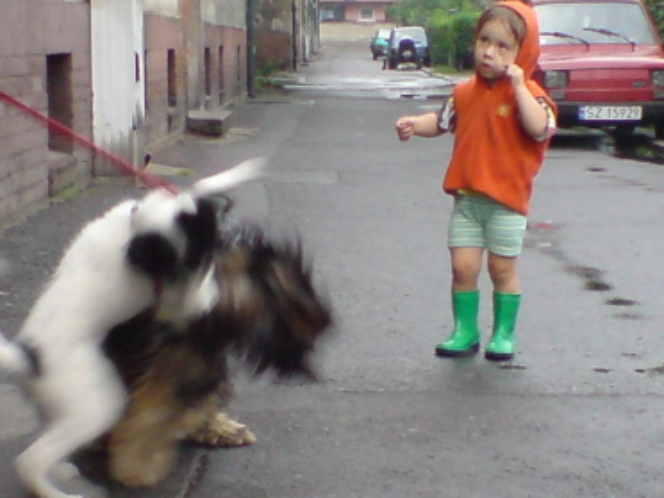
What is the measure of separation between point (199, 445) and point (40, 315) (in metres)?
0.81

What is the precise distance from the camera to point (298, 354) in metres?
3.57

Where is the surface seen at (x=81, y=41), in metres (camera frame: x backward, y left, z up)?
(-10.52, 1.82, 1.50)

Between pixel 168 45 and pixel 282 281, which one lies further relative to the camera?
pixel 168 45

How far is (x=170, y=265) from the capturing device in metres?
3.36

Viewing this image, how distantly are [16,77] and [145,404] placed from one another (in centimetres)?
533

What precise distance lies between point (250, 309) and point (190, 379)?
10.7 inches

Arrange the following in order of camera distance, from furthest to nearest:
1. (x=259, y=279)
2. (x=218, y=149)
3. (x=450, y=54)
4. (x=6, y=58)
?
(x=450, y=54) → (x=218, y=149) → (x=6, y=58) → (x=259, y=279)

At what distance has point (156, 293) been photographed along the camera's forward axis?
346cm

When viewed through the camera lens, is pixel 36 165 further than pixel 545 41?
No

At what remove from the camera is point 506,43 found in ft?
17.0

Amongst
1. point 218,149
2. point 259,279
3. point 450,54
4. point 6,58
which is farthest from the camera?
point 450,54

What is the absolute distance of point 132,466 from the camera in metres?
3.82

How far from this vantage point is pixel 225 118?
17.8m

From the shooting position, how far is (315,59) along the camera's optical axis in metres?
69.5

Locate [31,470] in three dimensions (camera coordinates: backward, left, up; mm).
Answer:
(-3657, 758, -558)

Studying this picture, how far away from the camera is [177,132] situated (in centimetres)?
1597

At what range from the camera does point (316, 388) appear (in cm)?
503

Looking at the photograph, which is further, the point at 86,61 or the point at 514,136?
the point at 86,61

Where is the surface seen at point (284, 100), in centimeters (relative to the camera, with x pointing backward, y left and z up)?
(-2682, 88, 274)

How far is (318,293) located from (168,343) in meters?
0.39

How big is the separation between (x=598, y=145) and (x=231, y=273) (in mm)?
13817

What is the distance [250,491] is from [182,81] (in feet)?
45.7
